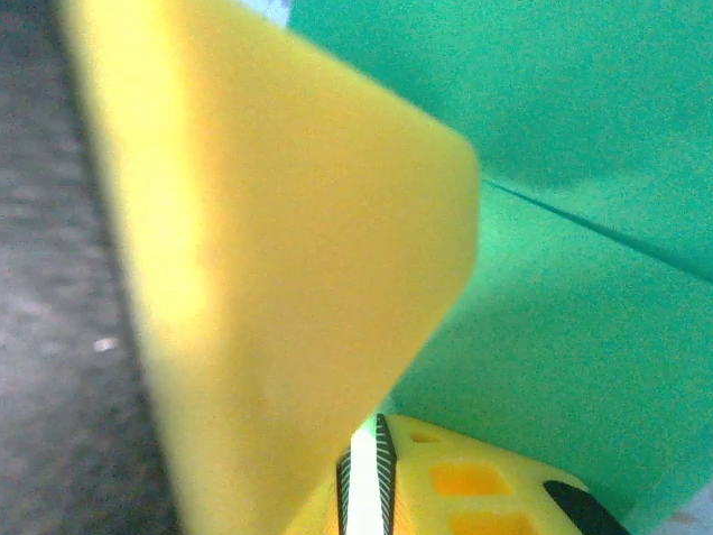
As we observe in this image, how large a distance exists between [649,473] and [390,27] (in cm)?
7.6

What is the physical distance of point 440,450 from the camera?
0.071 metres

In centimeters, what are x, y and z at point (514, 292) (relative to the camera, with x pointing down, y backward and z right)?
(0.4, -6.5, 2.3)

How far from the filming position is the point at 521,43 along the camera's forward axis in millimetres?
57

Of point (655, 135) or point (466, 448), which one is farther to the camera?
point (466, 448)

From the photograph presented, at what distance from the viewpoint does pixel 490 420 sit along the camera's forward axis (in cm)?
7.2

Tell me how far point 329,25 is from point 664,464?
8.6cm

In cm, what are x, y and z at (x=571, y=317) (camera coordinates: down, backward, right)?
(0.7, -6.0, 3.0)

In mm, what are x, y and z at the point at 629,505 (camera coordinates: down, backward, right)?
(34, -62, 39)

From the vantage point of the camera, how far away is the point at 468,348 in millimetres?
72

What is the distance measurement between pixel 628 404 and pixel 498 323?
0.020 metres

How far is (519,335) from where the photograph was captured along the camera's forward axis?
66 mm

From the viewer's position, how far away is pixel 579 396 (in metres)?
0.062

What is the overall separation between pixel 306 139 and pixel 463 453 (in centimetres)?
6.1

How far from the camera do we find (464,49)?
0.062m

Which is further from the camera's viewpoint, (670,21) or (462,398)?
(462,398)

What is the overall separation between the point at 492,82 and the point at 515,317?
1.33 inches

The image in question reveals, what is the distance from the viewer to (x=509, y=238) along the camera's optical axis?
0.063m

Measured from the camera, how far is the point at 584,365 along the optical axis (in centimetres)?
6.1

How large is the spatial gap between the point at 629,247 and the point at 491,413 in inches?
1.34

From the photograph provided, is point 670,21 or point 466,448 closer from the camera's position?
point 670,21
